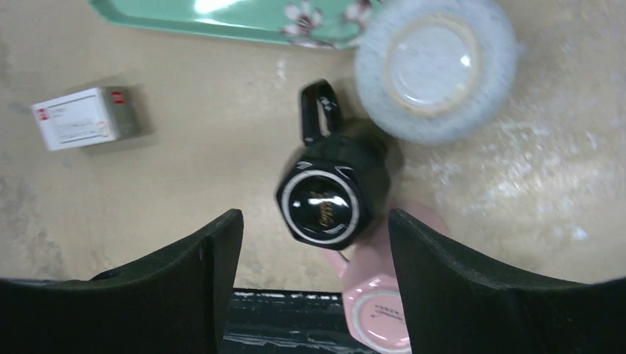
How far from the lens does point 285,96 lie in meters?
0.30

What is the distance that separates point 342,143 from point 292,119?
110 millimetres

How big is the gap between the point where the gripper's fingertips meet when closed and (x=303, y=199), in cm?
4.4

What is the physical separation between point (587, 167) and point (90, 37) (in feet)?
1.60

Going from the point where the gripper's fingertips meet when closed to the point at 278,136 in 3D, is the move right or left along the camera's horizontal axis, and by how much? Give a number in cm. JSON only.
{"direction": "left", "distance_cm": 3.7}

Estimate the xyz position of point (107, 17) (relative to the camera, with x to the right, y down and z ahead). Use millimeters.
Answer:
(-210, -164, 314)

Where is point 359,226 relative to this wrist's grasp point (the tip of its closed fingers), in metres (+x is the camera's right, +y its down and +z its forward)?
(0.025, 0.010, 0.038)

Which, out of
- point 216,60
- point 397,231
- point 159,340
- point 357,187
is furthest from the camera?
point 216,60

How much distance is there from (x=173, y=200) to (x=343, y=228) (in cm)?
26.3

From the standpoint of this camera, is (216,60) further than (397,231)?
Yes

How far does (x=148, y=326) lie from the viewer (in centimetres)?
6.7

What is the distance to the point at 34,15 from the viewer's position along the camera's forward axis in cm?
36.4

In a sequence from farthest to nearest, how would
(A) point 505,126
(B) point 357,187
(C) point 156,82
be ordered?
(C) point 156,82, (A) point 505,126, (B) point 357,187

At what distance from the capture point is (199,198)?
1.190 ft

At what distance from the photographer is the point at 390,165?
22.5 centimetres

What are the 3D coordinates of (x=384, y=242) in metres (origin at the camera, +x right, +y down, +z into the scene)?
(0.046, 0.042, 0.223)

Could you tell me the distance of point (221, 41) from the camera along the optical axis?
0.30 metres

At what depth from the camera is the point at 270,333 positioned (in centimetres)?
38.1

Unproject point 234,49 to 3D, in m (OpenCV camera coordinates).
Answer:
(-0.079, -0.124, 0.299)

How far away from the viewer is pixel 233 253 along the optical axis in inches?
5.21

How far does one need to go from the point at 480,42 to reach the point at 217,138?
0.835 feet

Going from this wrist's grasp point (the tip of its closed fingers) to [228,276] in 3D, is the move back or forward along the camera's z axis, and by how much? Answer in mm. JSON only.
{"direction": "back", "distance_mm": 24}

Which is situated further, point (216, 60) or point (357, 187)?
point (216, 60)

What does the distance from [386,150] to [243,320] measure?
0.28 meters

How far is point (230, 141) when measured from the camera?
328 mm

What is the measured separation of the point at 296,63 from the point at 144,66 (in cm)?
17.4

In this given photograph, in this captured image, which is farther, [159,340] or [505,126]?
[505,126]
